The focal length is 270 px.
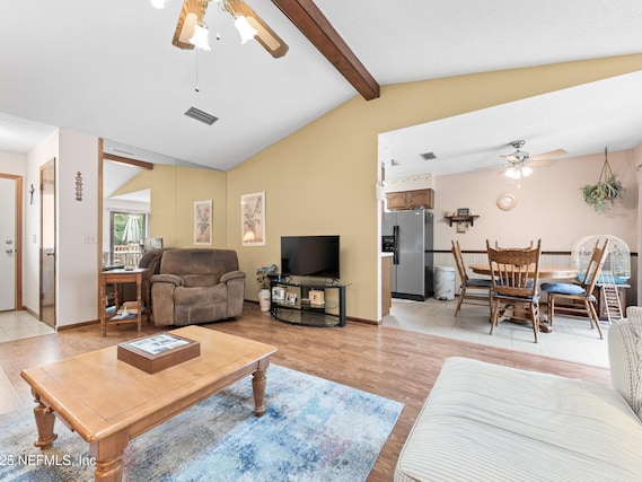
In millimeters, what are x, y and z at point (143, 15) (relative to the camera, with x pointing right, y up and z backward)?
(-1399, 1794, -2263)

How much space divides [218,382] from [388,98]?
138 inches

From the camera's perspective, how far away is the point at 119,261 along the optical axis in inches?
160

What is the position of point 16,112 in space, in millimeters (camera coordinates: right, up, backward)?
(-3262, 1383, -3130)

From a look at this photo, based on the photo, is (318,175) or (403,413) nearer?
(403,413)

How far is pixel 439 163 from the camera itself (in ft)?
15.3

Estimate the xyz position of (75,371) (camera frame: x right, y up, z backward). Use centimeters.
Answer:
(-126, -68, -148)

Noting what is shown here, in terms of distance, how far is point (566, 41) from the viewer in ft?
6.98

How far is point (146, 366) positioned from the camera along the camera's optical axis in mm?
1473

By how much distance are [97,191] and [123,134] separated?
818mm

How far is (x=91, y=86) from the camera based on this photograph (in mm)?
2912

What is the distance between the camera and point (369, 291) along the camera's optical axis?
3613 millimetres

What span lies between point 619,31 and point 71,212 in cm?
566

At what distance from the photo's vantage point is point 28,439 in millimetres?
1554

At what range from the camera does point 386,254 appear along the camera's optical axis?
3859 mm

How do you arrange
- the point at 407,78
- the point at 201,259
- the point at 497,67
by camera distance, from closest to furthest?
the point at 497,67 → the point at 407,78 → the point at 201,259

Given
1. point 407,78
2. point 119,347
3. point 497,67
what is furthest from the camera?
point 407,78

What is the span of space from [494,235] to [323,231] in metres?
3.28

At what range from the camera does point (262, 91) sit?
11.0 feet

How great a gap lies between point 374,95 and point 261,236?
278 centimetres

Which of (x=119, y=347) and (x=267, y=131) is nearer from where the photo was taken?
(x=119, y=347)

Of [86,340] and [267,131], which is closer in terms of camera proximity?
[86,340]

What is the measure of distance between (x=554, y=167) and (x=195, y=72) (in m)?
5.41
